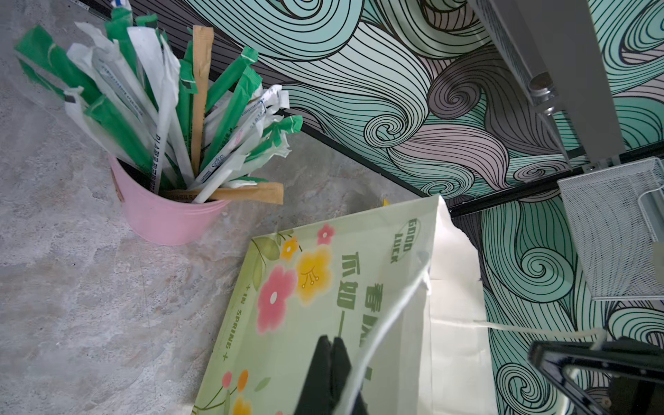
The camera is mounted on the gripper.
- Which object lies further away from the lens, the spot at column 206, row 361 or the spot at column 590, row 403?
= spot at column 206, row 361
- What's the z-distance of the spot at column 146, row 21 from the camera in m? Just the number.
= 0.147
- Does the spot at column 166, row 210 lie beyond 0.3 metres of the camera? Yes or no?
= no
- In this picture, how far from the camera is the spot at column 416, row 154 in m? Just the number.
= 0.616
